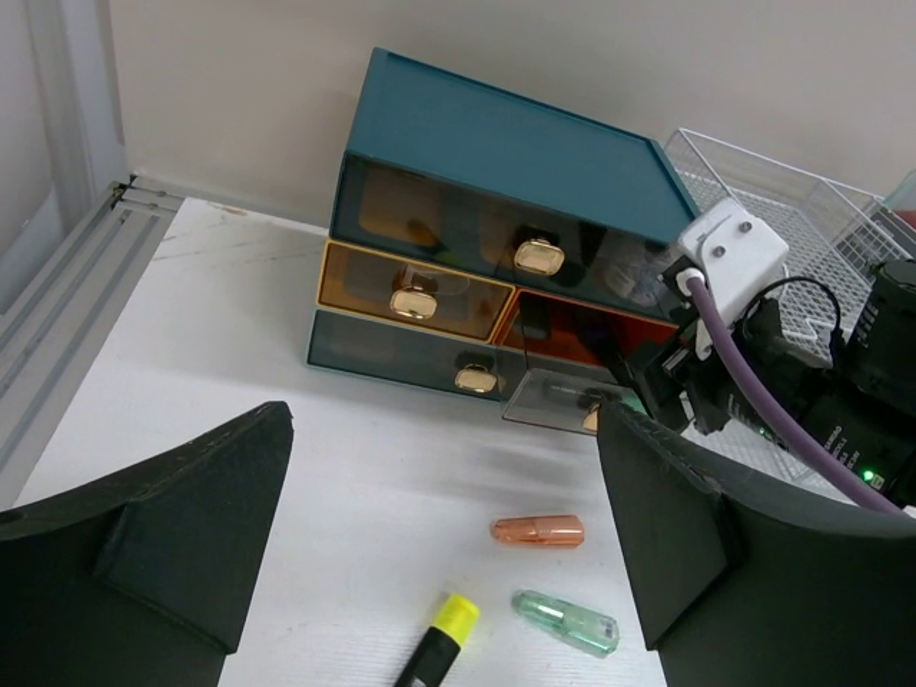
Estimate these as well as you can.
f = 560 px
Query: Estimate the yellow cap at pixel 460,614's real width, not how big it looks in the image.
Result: I'd say 1.0 inches.
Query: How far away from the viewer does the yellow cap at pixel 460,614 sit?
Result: I'd say 16.2 inches.
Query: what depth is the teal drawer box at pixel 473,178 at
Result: 16.8 inches from the camera.
